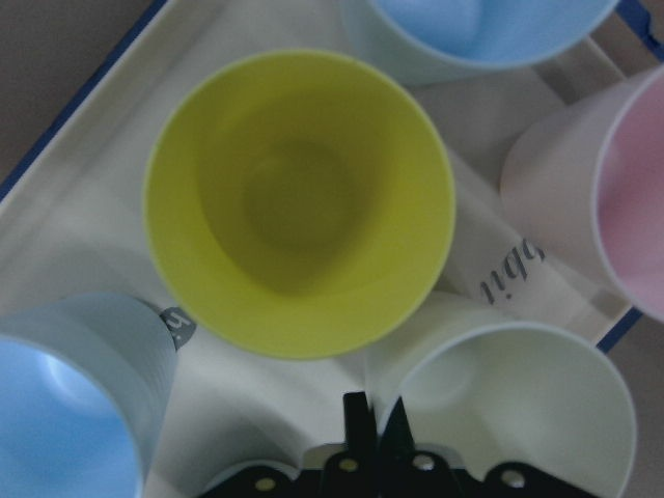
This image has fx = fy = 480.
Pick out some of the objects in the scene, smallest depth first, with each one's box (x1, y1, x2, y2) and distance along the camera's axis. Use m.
light blue cup: [341, 0, 618, 84], 0.112 m
pink cup: [501, 66, 664, 322], 0.125 m
white tray: [0, 0, 630, 498], 0.192 m
yellow cup: [144, 50, 455, 359], 0.194 m
light blue cup: [0, 293, 176, 498], 0.202 m

